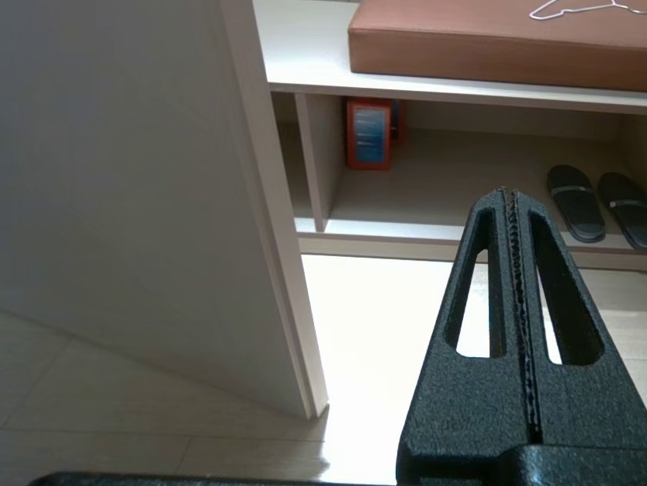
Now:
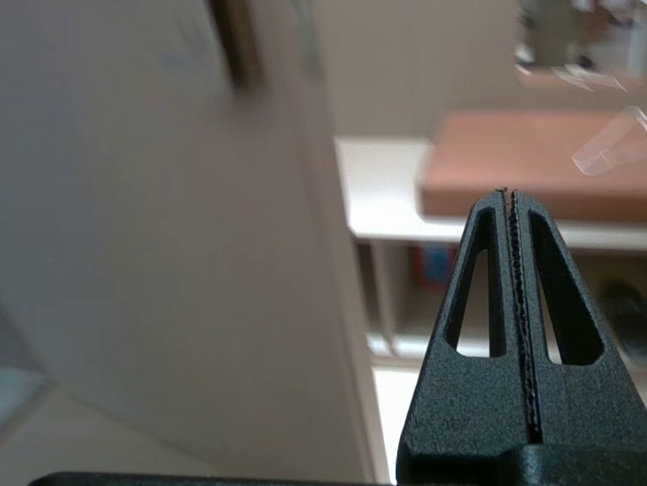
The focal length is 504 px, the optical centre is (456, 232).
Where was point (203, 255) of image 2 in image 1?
[52, 45]
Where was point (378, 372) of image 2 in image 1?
[306, 256]
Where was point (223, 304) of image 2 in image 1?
[90, 122]
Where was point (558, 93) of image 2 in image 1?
out of view
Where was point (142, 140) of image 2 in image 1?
out of view
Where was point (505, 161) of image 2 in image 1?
[451, 11]
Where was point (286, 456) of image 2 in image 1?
[193, 329]
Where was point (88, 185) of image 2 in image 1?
out of view
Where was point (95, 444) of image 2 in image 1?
out of view
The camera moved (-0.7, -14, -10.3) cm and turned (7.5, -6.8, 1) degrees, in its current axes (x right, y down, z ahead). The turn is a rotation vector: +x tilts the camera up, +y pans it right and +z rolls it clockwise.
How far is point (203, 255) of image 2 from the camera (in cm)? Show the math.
In image 1: (52, 45)
Lens distortion: small
With the camera's turn undone = (52, 45) rotated by (-7.5, 6.8, -1) degrees = (152, 134)
Disparity in y = 134 - 255 = -121 px
Pixels from centre = 134 - 232 = -98 px
Depth = (focal length * move down - pixels from centre * move ahead) / disparity = (504 * (-14) - (-98) * (-10.3)) / (-121) = (-7056 - 1009.4) / (-121) = -8065.4 / (-121) = 66.7 cm
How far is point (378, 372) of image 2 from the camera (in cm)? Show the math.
In image 1: (306, 256)
Lens distortion: small
With the camera's turn undone = (306, 256) rotated by (-7.5, 6.8, -1) degrees = (369, 323)
Disparity in y = 323 - 372 = -49 px
Pixels from centre = 323 - 232 = 91 px
Depth = (focal length * move down - pixels from centre * move ahead) / disparity = (504 * (-14) - 91 * (-10.3)) / (-49) = (-7056 - (-937.3)) / (-49) = -6118.7 / (-49) = 124.9 cm
